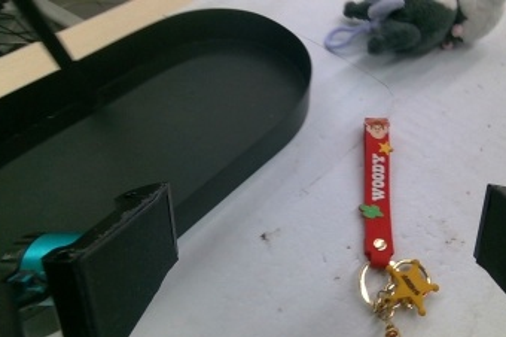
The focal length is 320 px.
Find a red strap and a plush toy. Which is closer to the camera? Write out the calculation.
Red strap: at (375, 208), depth ≈ 20.4 cm
Plush toy: at (410, 26), depth ≈ 25.8 cm
Compare the depths: 20.4 < 25.8
Answer: red strap
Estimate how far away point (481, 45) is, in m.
0.310
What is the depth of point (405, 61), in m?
0.294
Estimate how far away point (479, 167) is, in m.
0.230
